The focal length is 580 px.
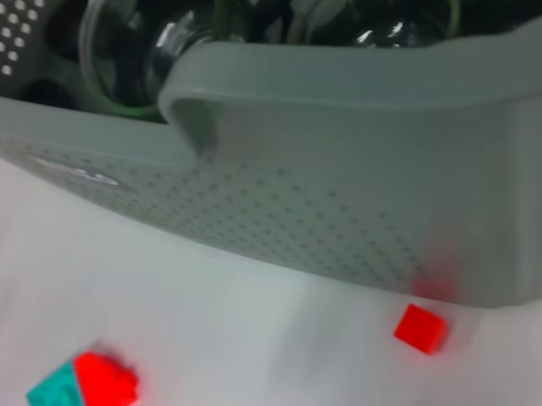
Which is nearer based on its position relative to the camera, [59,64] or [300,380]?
[300,380]

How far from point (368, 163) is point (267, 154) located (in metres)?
0.023

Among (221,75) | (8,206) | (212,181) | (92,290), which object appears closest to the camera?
(221,75)

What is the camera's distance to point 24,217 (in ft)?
1.199

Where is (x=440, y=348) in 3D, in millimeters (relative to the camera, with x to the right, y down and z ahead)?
(70, 60, 244)

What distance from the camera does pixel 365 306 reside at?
262 millimetres

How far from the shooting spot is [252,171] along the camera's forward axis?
13.7 centimetres

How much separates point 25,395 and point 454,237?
25.1 cm

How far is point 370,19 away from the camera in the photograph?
0.285 meters

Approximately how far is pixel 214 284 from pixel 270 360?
0.050 meters

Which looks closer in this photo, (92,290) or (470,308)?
(470,308)

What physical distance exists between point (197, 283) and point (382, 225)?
16.7 centimetres

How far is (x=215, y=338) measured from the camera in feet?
0.937

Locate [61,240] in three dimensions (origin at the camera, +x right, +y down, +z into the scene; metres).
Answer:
(-0.123, 0.022, 0.347)

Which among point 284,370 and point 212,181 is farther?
point 284,370

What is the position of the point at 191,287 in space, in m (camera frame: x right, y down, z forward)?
(-0.041, 0.044, 0.301)

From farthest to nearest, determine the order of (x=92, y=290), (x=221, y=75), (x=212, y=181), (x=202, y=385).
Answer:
(x=92, y=290)
(x=202, y=385)
(x=212, y=181)
(x=221, y=75)

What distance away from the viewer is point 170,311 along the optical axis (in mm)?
301

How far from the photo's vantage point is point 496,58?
7.2 centimetres

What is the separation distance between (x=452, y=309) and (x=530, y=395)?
0.140ft

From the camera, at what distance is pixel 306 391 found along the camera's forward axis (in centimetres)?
25.9

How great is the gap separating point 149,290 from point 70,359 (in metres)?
0.056

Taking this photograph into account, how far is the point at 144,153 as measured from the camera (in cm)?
13.6
